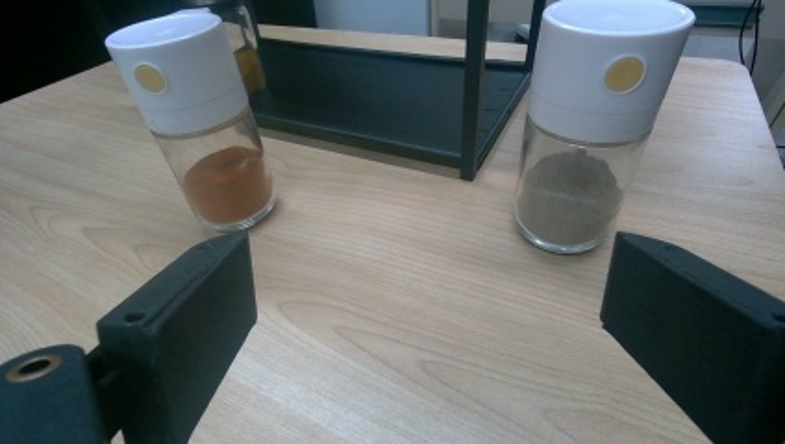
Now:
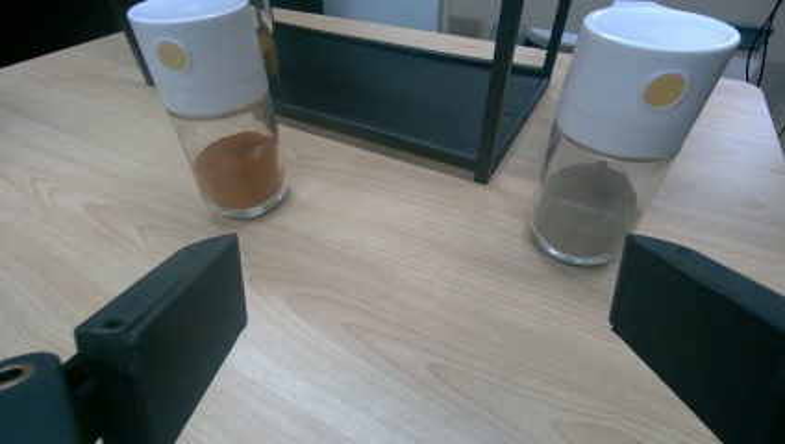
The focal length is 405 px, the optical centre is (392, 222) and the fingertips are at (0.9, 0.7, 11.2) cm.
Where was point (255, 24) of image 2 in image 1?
[240, 42]
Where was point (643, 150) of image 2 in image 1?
[613, 135]
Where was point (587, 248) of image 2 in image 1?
[572, 236]
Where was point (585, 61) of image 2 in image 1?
[547, 52]
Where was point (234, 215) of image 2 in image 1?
[225, 229]
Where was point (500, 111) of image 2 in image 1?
[479, 108]
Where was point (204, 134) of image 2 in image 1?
[191, 151]
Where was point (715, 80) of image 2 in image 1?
[675, 61]
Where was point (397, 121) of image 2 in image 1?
[382, 125]
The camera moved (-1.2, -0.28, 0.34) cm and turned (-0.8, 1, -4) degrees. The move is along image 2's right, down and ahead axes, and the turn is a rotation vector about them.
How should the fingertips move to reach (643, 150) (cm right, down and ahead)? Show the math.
Match in image 1: (613, 135)
Lens distortion: small
Corrected for the turn = (613, 135) rotated by (0.8, -1, 4) degrees = (610, 145)
Shift in x = 610 - 643 = -33 px
Pixels from centre = 610 - 392 = 218 px
Depth = (focal length * move right - pixels from centre * move ahead) / shift = (405 * (-1.2) - 218 * 0.34) / (-33) = (-486 - 74.12) / (-33) = -560.12 / (-33) = 17.0 cm
Right of the camera: about 10.7 cm
Down from the camera: about -3.0 cm
Offset = (right, down, depth) - fingertips = (10.7, -3.0, 17.0) - (0.9, 0.7, 11.2) = (9.8, -3.7, 5.8) cm
Would closing now pinch that exact spot? no
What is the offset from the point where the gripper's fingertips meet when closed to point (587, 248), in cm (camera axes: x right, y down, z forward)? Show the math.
Match in image 1: (572, 236)
Lens distortion: small
Corrected for the turn = (572, 236) rotated by (0.8, -1, 4) degrees = (562, 242)
Shift in x = 562 - 587 = -25 px
Pixels from centre = 562 - 392 = 170 px
Depth = (focal length * move right - pixels from centre * move ahead) / shift = (405 * (-1.2) - 170 * 0.34) / (-25) = (-486 - 57.8) / (-25) = -543.8 / (-25) = 21.8 cm
Right of the camera = (x - centre x) * depth / focal length = (587 - 392) * 21.8 / 405 = 10.5 cm
Down from the camera = (y - centre y) * depth / focal length = (248 - 222) * 21.8 / 405 = 1.4 cm
Offset = (right, down, depth) - fingertips = (10.5, 1.4, 21.8) - (0.9, 0.7, 11.2) = (9.6, 0.7, 10.6) cm
Would closing now pinch that exact spot? no
